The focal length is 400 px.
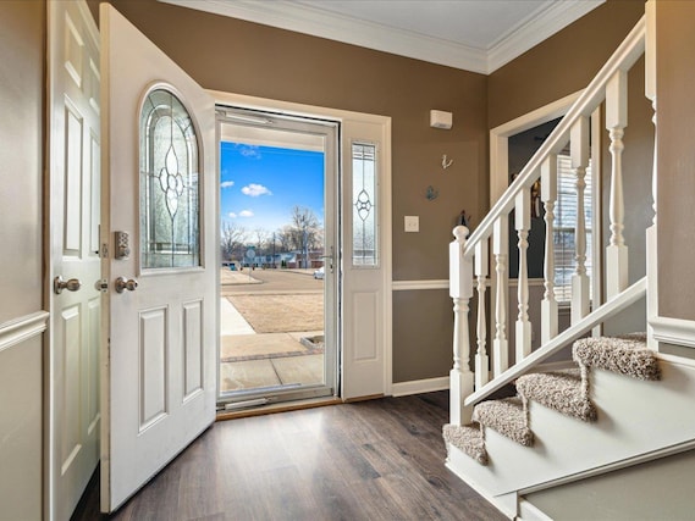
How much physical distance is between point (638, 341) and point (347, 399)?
1873 mm

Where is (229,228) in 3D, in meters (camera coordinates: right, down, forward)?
(-0.86, -0.23, 2.88)

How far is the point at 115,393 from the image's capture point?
158cm

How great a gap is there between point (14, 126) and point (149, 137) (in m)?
0.82

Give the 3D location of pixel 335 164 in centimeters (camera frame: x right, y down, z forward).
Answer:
(-9, -69, 283)

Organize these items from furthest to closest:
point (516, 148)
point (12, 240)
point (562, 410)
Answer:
point (516, 148)
point (562, 410)
point (12, 240)

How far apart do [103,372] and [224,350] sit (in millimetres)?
2017

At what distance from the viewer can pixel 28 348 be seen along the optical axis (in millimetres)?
1153

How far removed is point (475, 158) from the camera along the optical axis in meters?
3.13

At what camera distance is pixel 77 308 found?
1606 mm

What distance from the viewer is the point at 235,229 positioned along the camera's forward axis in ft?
9.54

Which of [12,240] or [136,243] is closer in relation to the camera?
[12,240]

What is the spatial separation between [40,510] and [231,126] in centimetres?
231

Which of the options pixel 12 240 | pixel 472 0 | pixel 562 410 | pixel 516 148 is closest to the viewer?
pixel 12 240

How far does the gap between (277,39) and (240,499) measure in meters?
2.61

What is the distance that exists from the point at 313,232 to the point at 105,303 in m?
1.62

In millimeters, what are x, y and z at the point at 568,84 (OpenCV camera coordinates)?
(1393, -1109, 2472)

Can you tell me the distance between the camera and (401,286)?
2904 millimetres

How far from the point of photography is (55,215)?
1.30 meters

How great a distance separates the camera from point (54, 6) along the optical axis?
4.13ft

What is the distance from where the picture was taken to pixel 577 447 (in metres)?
1.28

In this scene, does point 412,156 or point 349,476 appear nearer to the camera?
point 349,476
